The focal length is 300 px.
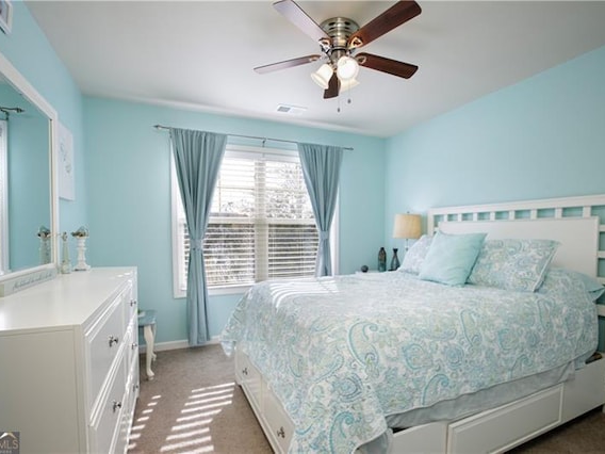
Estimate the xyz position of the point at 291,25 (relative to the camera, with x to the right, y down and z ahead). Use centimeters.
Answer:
(-7, -125, 185)

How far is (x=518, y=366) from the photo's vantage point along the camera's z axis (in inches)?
63.8

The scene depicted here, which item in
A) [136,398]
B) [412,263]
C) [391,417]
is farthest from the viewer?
[412,263]

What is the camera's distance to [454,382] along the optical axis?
1.42 metres

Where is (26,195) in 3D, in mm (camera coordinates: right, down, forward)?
(-1401, -159, 1469)

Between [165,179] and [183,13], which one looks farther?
[165,179]

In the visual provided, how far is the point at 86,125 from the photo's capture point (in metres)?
2.80

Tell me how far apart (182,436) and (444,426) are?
150cm

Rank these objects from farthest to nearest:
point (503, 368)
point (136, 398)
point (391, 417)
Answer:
point (136, 398) → point (503, 368) → point (391, 417)

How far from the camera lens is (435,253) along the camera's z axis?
2.50 m

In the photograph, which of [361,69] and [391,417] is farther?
[361,69]

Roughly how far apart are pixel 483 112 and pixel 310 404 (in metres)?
3.07

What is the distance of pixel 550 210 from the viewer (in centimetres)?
245

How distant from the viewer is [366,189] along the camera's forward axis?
4.13 metres

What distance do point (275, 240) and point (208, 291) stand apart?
0.98 metres

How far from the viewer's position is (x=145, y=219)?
3.03m

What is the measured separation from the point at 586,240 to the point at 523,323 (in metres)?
1.06

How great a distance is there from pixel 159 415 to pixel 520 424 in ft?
7.28

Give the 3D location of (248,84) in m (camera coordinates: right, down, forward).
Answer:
(-0.48, -1.25, 2.61)

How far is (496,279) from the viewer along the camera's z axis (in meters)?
2.17

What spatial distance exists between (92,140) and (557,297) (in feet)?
12.9

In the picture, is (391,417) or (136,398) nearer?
(391,417)

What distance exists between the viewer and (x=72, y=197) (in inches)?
92.0
